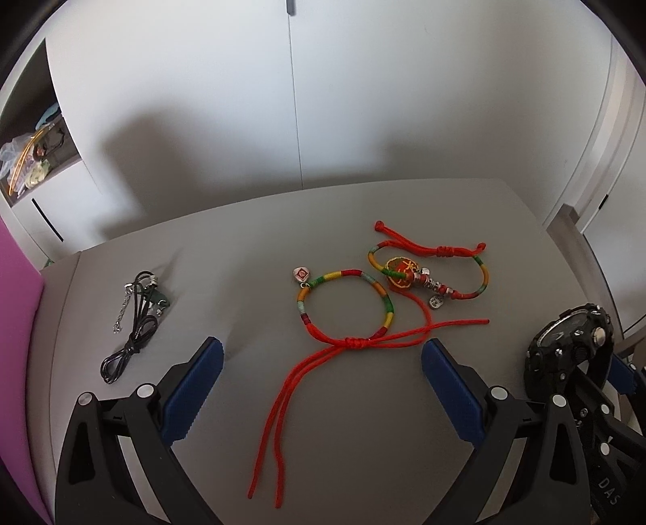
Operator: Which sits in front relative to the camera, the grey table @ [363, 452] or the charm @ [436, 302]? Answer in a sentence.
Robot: The grey table is nearer.
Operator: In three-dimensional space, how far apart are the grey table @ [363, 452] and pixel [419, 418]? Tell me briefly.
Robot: 1.2 inches
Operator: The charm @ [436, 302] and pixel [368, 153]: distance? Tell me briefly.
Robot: Approximately 10.7 inches.
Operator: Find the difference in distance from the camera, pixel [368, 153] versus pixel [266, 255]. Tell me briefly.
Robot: By about 6.9 inches.
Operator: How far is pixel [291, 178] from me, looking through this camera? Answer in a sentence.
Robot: I'd say 14.6 inches.
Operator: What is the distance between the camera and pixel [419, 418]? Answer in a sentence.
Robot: The depth is 3.7 inches.
